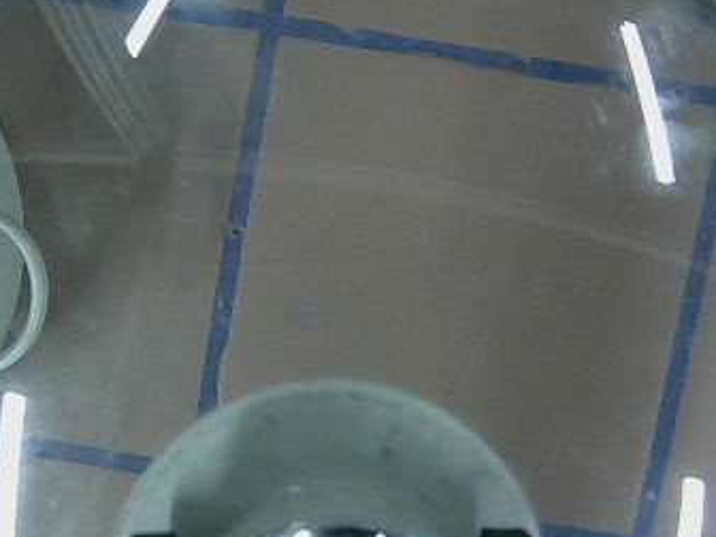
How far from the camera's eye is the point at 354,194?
50.6 cm

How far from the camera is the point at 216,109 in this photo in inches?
19.39

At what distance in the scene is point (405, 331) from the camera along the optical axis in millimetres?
519

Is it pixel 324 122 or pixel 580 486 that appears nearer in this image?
pixel 324 122

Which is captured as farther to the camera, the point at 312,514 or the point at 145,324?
the point at 145,324

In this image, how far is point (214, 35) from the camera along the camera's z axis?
19.20 inches

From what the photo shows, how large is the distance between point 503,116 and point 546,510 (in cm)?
20.8

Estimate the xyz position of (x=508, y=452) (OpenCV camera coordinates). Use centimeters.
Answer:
(7.8, 9.6, 53.3)

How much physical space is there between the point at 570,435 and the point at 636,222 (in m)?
0.115

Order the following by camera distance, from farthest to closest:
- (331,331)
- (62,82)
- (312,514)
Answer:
(331,331) → (62,82) → (312,514)

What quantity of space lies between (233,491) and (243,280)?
1.147 ft

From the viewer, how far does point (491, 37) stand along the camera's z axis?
499mm

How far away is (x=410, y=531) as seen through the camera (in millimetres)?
150

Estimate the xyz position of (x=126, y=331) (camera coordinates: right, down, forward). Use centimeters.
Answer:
(-11.9, 3.3, 50.5)

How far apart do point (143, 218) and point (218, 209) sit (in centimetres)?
3.8

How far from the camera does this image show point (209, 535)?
6.21 inches

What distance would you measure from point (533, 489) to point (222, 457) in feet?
1.309

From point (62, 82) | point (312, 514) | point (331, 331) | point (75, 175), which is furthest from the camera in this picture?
point (331, 331)

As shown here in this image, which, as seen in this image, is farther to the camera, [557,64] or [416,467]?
[557,64]

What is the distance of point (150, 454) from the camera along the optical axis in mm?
519

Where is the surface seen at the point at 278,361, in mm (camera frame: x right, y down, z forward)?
(-42, 48, 516)

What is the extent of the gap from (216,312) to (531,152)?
0.589 feet

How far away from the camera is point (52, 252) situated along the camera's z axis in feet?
1.608
